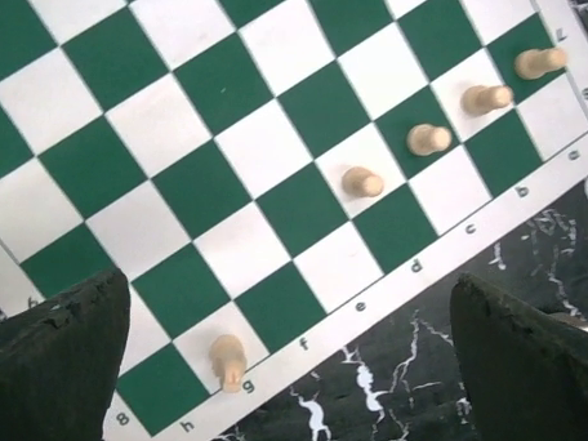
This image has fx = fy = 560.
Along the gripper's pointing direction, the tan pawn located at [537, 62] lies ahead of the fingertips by 16.3 centimetres.
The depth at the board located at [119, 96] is 26.3 centimetres.
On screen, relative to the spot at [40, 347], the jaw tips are higher.
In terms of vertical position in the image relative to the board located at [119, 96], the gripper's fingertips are further down.
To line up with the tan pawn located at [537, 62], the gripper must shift right.
